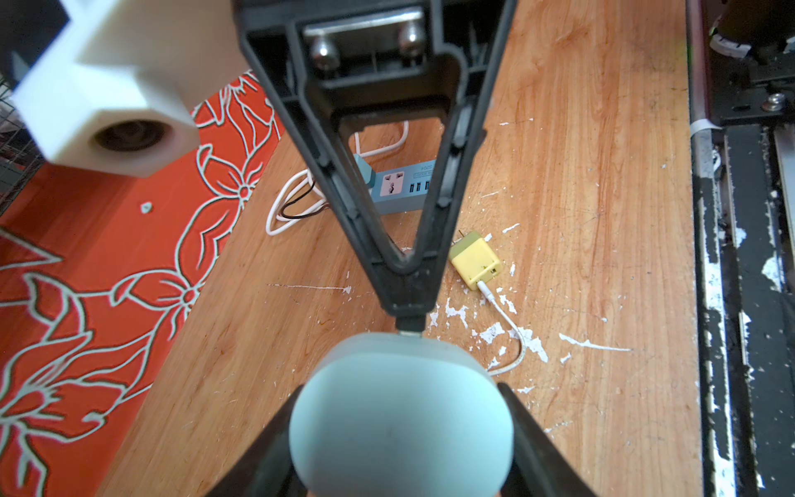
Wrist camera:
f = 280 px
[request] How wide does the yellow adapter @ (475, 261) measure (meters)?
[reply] Close to 0.040 m.
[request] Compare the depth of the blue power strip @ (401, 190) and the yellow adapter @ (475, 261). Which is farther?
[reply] The blue power strip sits farther back.
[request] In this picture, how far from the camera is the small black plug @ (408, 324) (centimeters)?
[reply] I'd estimate 8.6 cm.
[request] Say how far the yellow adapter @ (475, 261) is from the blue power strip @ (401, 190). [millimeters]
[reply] I get 141 mm.
